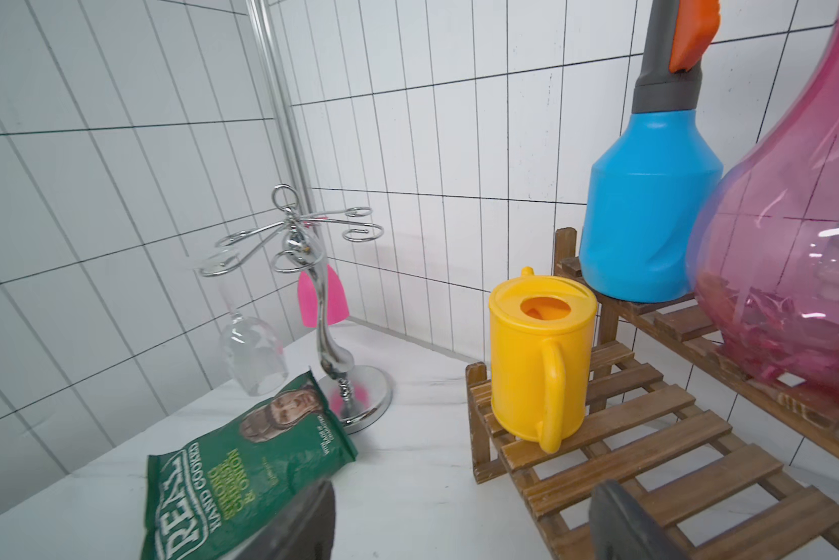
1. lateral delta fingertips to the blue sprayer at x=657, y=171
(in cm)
13.2 to the right
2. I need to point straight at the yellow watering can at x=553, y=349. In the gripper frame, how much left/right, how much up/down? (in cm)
6.7 to the right, then 5.7 down
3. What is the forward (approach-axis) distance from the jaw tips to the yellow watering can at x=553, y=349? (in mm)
156
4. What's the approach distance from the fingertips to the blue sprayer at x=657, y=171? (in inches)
7.3
